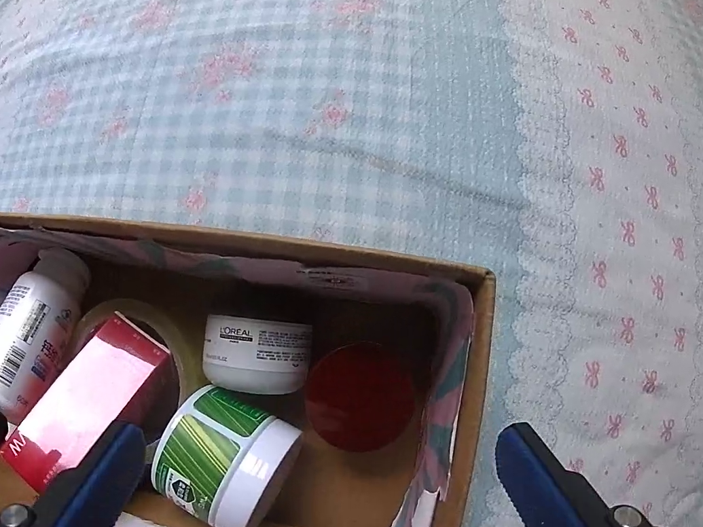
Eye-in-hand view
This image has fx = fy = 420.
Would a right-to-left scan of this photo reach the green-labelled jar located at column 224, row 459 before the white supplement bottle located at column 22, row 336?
yes
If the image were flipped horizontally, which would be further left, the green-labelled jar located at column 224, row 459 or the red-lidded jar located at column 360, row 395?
the red-lidded jar
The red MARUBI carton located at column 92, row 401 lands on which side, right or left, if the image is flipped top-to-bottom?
left
